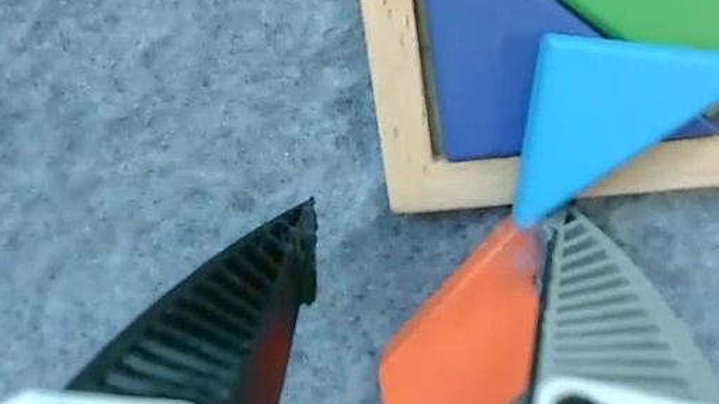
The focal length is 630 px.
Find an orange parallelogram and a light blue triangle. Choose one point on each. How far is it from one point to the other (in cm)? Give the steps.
Orange parallelogram: at (462, 348), depth: about 12.9 cm
Light blue triangle: at (614, 110), depth: about 10.6 cm
Offset across the image: about 5.3 cm
Depth offset = 12.9 - 10.6 = 2.3 cm
Straight-line distance = sqrt(offset across the image^2 + depth offset^2) = sqrt(5.3^2 + 2.3^2) = 5.8 cm
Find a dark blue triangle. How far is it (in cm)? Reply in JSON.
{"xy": [473, 61], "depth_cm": 11.5}
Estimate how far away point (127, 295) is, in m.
0.147
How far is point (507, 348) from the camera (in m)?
0.128
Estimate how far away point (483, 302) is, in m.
0.127
